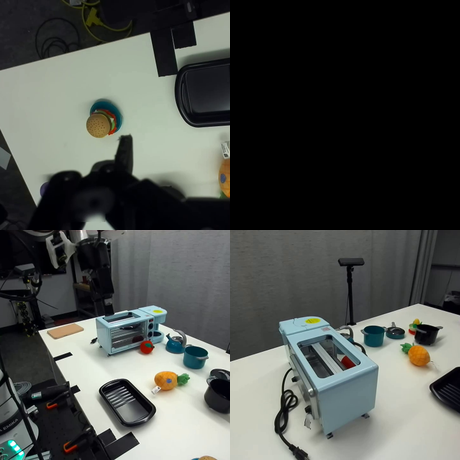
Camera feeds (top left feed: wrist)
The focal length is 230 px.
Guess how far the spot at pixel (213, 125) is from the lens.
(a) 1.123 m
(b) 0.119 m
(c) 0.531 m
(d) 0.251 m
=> c
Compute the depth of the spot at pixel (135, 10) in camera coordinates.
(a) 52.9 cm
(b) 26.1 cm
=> a
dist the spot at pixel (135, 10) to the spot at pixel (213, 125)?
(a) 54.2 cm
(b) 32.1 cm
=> b
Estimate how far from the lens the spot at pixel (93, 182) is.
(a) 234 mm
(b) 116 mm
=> b
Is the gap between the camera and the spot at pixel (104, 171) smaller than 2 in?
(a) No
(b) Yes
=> a
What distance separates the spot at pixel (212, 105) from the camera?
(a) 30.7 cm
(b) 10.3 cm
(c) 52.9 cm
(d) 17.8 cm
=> c
